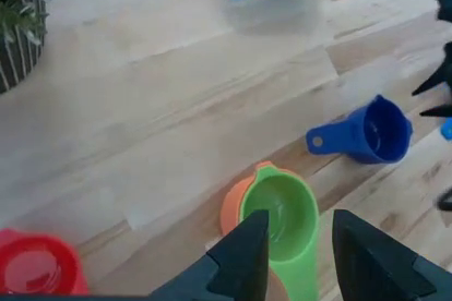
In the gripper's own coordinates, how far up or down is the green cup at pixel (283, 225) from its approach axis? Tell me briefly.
It's 0.122 meters down in the gripper's frame.
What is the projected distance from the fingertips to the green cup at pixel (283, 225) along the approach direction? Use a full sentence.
The approach depth from the fingertips to the green cup at pixel (283, 225) is about 0.217 meters.
